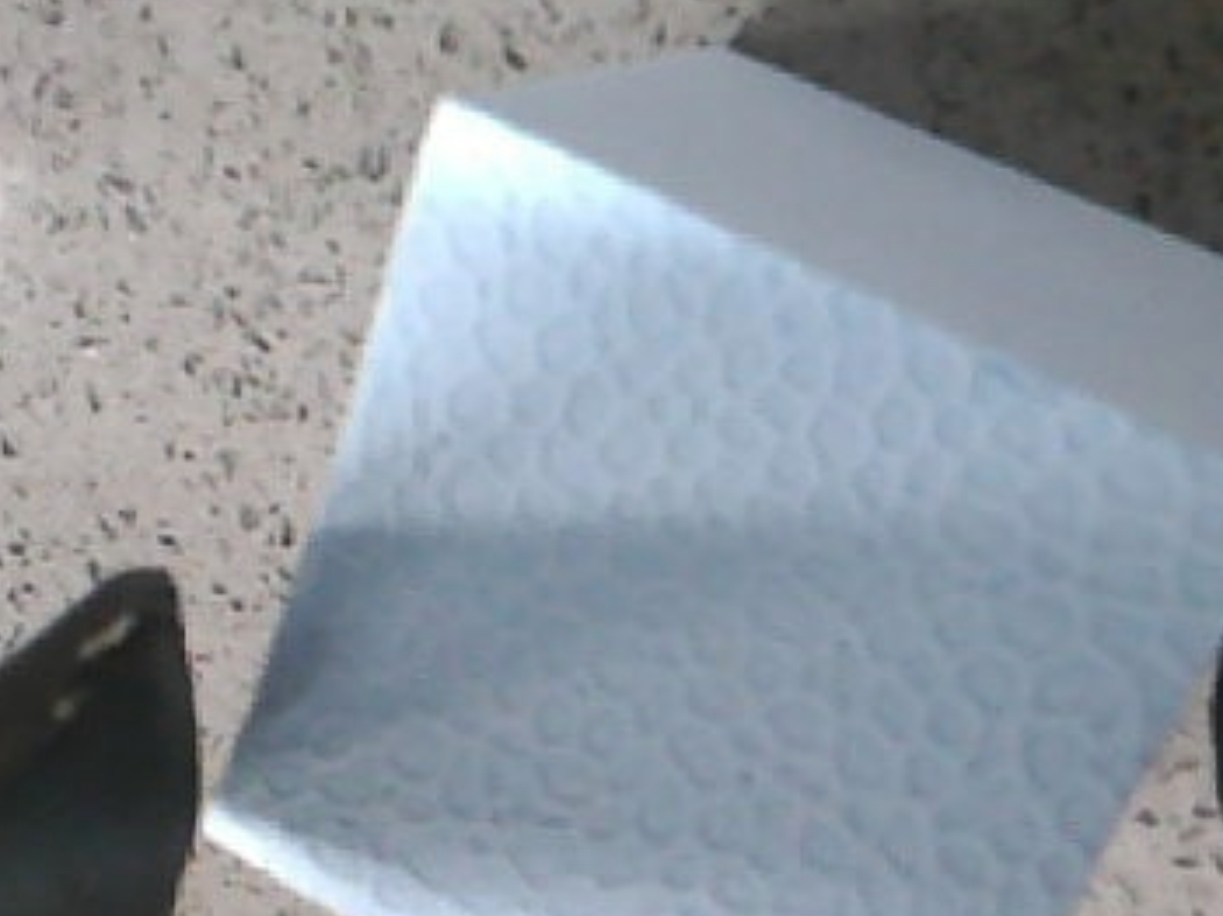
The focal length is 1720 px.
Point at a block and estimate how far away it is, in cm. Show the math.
Position in the image: (812, 494)
Edge pixels: (347, 431), (1143, 765)
Apparent size = √((1143 - 347)² + (765 - 431)²) = 863 px
True size ≈ 5.6 cm
Depth = focal length · true size / apparent size = 1720 · 5.6 / 863 = 11.2 cm
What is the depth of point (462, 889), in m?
0.120
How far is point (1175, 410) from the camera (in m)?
0.103
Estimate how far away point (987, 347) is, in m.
0.103
